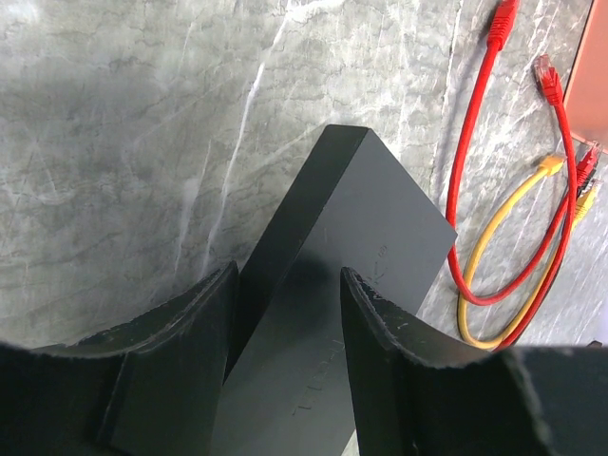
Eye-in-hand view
Measured in 3D, the distance from the surface at column 52, row 287 to the surface at column 335, row 301 is 103 millimetres.
Between the surface at column 431, row 82 and the surface at column 493, row 332, the nearer to the camera turns out to be the surface at column 431, row 82.
In terms of distance to the camera, between the surface at column 335, row 301 and the surface at column 52, row 287 the larger belongs to the surface at column 335, row 301.
The camera sees the surface at column 277, row 142 at a depth of 150 millimetres.
The surface at column 493, row 332 and the surface at column 75, row 150 are 366 millimetres apart.
In camera coordinates, the surface at column 75, row 150 has a depth of 109 millimetres.
